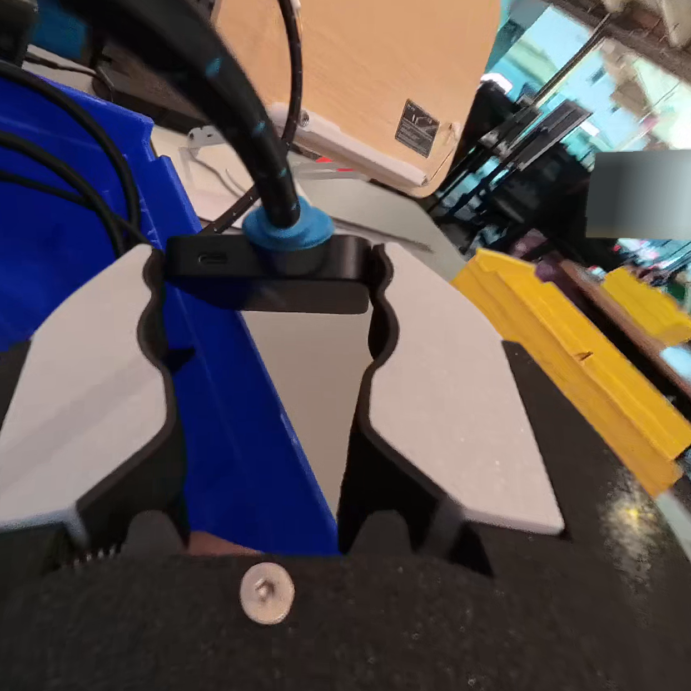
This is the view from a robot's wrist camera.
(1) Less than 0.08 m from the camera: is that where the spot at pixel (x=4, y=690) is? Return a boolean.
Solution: True
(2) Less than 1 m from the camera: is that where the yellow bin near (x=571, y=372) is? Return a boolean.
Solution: True
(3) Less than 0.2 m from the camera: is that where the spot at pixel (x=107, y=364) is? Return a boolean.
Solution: True
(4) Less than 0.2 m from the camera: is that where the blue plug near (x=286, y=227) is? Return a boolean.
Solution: True
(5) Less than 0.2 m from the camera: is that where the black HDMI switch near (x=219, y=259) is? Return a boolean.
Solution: True
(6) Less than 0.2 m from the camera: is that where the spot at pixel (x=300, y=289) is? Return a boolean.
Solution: True
